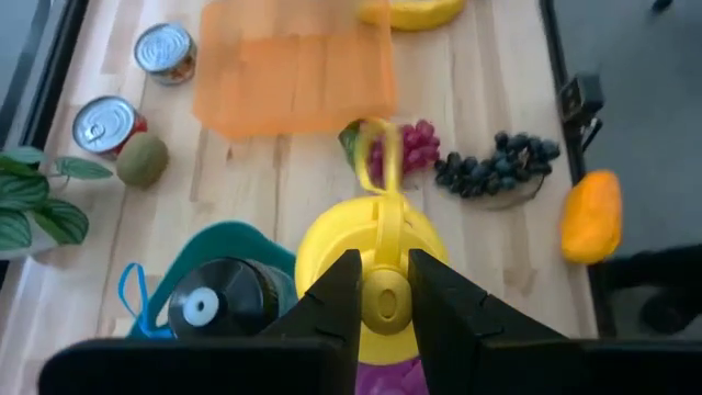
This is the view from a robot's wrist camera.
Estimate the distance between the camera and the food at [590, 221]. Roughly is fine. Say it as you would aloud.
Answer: thirty-eight centimetres
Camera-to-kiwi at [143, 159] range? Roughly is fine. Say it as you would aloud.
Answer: forty-five centimetres
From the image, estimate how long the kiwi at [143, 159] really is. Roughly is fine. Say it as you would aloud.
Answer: seven centimetres
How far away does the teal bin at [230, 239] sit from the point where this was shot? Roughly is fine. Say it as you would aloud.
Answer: thirty-four centimetres
